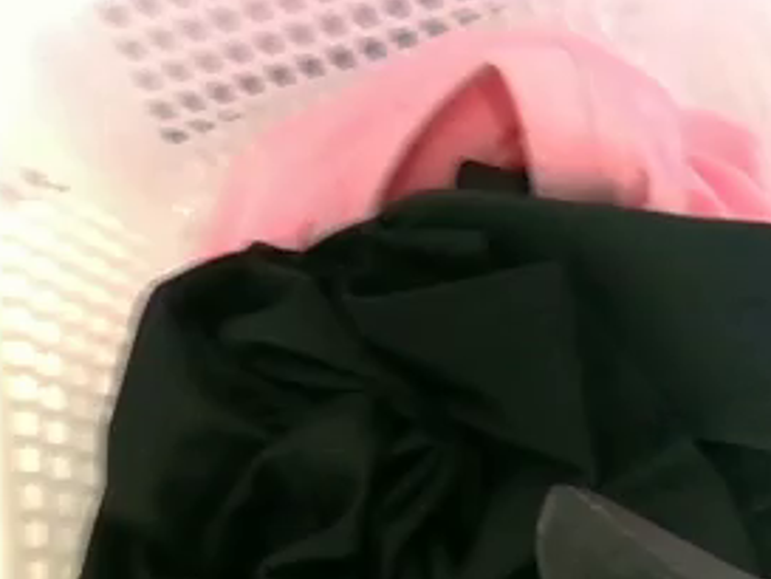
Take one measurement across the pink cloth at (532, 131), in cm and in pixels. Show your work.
Actual size ≈ 15.0 cm
Edge pixels: (249, 149), (725, 120)
Apparent size = √((725 - 249)² + (149 - 120)²) = 477 px
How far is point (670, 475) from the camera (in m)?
0.228
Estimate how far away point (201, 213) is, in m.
0.408
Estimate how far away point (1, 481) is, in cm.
29.0
